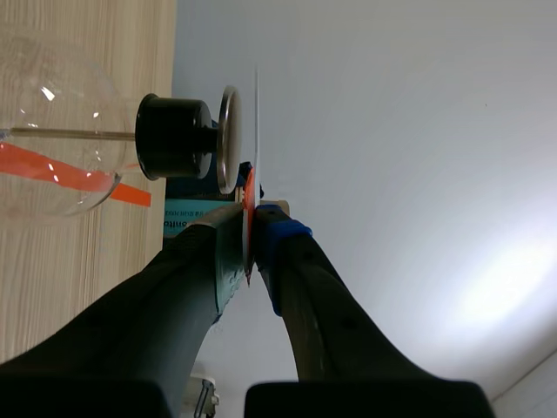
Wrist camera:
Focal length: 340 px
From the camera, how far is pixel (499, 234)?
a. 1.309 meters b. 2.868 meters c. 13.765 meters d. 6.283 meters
a
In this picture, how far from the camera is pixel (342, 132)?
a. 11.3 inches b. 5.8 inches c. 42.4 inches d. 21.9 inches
c
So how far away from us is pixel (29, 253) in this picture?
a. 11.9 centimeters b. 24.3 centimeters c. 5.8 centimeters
b
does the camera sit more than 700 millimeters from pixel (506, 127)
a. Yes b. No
a
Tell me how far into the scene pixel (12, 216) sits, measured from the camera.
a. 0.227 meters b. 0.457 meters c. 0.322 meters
a
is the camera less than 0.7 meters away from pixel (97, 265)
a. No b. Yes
b
